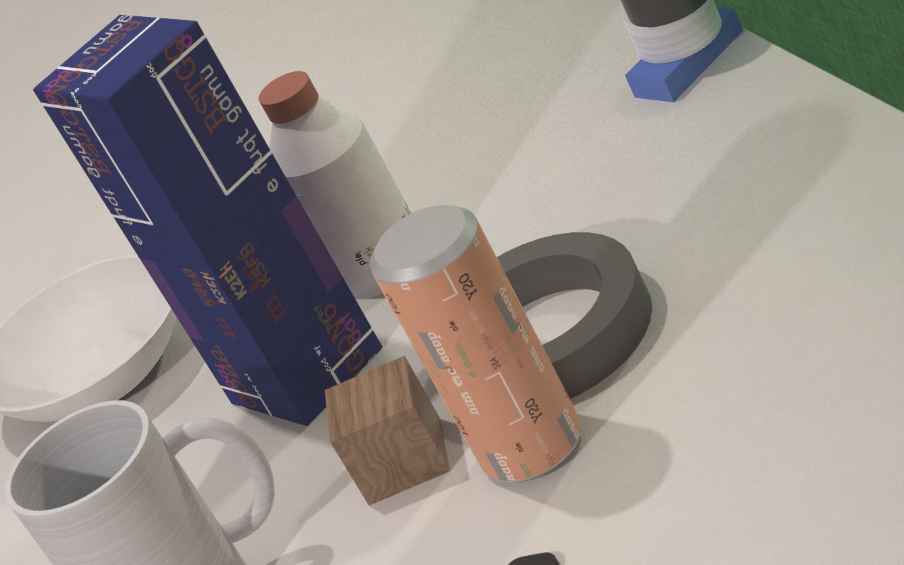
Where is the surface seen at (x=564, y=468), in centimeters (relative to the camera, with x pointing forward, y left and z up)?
(99.0, -5.3, -8.8)

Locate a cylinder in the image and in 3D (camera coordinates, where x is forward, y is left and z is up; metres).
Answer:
(676, 35), at (1.200, -0.128, 0.141)

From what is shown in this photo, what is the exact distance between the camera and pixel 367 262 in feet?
3.824

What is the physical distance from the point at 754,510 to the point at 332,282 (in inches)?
11.42

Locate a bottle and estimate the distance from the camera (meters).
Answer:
(333, 175), 1.135 meters

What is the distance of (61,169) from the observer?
58.49 inches

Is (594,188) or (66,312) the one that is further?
(66,312)

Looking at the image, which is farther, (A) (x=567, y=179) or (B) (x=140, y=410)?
(A) (x=567, y=179)

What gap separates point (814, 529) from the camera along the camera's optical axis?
2.917ft

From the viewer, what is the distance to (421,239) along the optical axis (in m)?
0.939

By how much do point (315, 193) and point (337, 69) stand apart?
0.986 ft

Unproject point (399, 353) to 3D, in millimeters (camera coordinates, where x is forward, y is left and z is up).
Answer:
(1125, 28, -38)

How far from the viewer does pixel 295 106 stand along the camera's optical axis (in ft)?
3.695

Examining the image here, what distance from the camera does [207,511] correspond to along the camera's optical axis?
39.49 inches

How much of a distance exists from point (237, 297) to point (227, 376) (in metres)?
0.082

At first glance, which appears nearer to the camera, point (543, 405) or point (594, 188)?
point (543, 405)

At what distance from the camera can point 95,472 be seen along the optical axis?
1.021 meters

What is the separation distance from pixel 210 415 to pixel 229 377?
3.6 cm

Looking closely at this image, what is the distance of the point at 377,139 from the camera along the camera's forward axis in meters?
1.323
